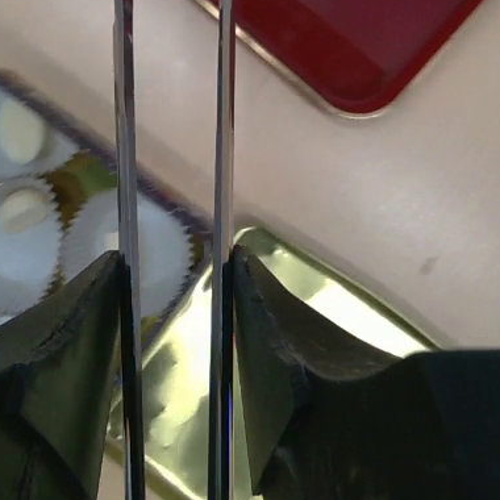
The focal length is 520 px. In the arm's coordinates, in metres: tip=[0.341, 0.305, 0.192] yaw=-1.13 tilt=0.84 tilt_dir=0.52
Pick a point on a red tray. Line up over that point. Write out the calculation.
Red tray: at (346, 0)
Spot straight below the gripper: (207, 223)
Error right in the picture ≈ 0.078 m
Error up in the picture ≈ 0.123 m
Picture right, in the arm's axes = (cos(yaw), sin(yaw)) = (cos(-1.13), sin(-1.13)) = (0.427, -0.904)
Picture up, in the arm's axes = (-sin(yaw), cos(yaw)) = (0.904, 0.427)
Move = error right × picture right + error up × picture up = 0.078 × (0.427, -0.904) + 0.123 × (0.904, 0.427) = (0.144, -0.018) m
Goal = tip + move = (0.341, 0.305) + (0.144, -0.018) = (0.485, 0.287) m
Distance to move = √(0.144² + (-0.018)²) = 0.145 m
Lined up before the move (within 0.02 m)? 0.145 ≥ 0.02, so no
